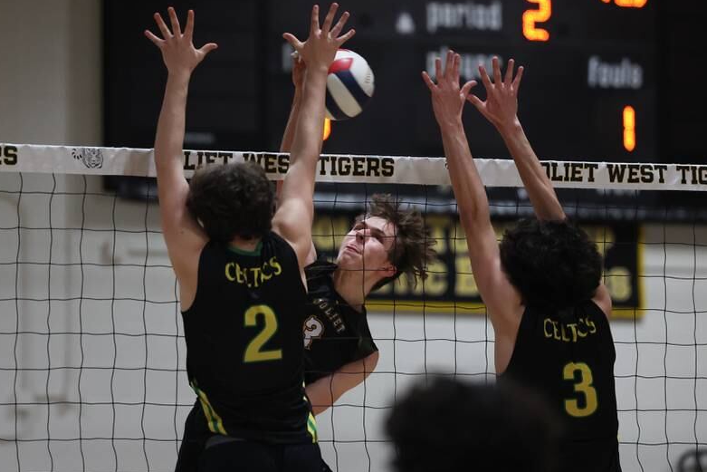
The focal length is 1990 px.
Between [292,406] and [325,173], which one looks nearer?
[292,406]

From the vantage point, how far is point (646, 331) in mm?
14302

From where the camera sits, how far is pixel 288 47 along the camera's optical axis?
12.9 metres

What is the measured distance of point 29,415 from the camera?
1284 cm

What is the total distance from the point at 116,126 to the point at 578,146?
120 inches

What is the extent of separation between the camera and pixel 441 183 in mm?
8179

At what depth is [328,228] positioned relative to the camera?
13360 mm

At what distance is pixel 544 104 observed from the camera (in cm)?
1317

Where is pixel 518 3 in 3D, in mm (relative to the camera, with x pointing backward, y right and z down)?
(-13312, 1102, -1557)

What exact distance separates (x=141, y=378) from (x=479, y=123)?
9.19 ft

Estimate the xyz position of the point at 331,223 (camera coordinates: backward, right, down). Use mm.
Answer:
(-13258, -145, -84)

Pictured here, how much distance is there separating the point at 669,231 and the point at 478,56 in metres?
2.20

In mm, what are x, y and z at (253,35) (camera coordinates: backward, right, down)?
(-12829, -648, -1290)

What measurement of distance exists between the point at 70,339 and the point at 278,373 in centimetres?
747

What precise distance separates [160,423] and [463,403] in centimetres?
1045

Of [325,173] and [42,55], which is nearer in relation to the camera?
[325,173]

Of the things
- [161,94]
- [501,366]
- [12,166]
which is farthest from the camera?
[161,94]

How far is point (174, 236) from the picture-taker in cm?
579

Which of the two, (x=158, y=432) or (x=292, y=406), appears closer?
(x=292, y=406)

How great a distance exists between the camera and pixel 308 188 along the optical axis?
638cm

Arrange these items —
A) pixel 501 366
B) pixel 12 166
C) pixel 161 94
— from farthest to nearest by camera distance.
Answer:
1. pixel 161 94
2. pixel 12 166
3. pixel 501 366

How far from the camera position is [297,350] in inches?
233

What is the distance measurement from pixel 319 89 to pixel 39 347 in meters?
6.68
